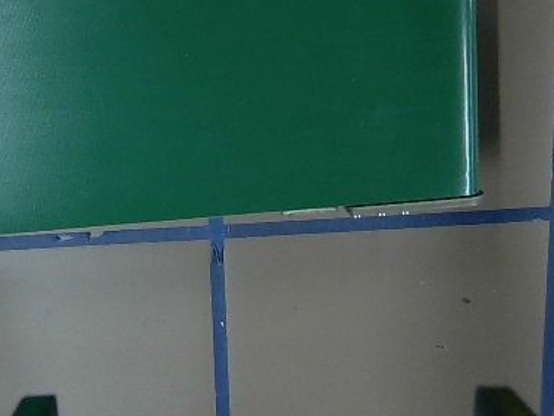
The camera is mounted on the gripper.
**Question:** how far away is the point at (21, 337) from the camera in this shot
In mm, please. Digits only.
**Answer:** 478

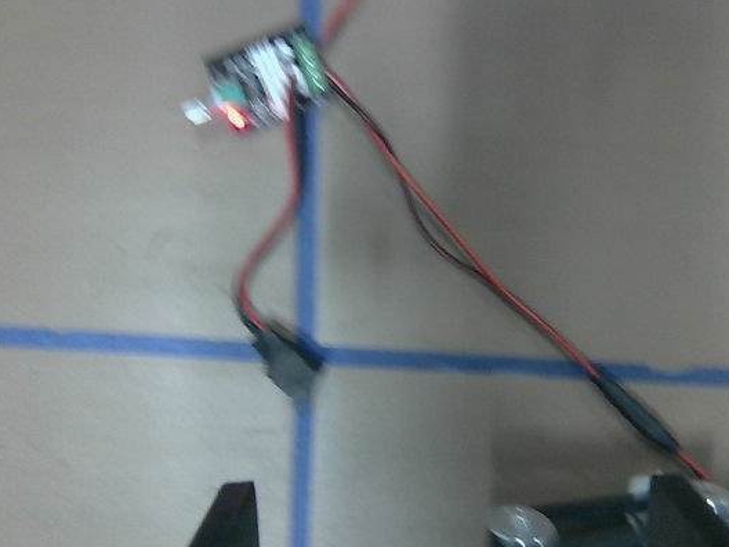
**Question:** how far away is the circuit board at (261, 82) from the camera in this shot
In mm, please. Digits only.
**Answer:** 294

